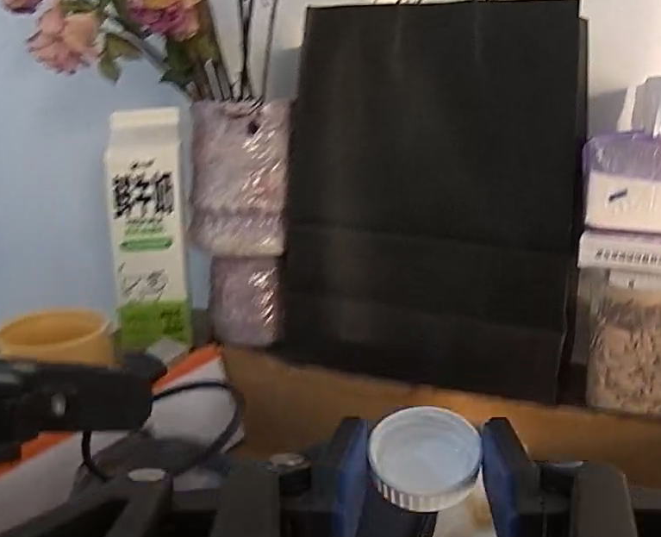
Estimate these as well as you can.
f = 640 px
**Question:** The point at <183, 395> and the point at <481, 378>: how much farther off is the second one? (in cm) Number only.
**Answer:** 12.7

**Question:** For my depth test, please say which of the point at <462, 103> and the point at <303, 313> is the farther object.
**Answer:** point at <303, 313>

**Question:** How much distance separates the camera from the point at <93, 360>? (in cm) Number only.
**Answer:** 44.1

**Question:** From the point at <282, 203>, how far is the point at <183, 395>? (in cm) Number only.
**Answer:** 25.4

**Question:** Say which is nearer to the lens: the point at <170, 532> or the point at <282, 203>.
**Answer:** point at <170, 532>

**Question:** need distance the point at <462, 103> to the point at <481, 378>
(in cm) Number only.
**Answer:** 22.9

